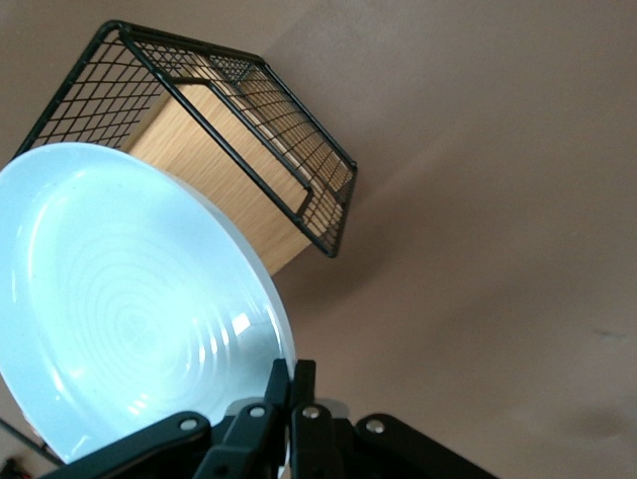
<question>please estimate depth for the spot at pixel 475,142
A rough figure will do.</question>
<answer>around 41 centimetres</answer>
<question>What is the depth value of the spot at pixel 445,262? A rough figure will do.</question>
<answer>around 47 centimetres</answer>
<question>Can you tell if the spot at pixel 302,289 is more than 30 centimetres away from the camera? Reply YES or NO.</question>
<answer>YES</answer>
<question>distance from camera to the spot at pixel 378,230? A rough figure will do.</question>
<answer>around 46 centimetres</answer>
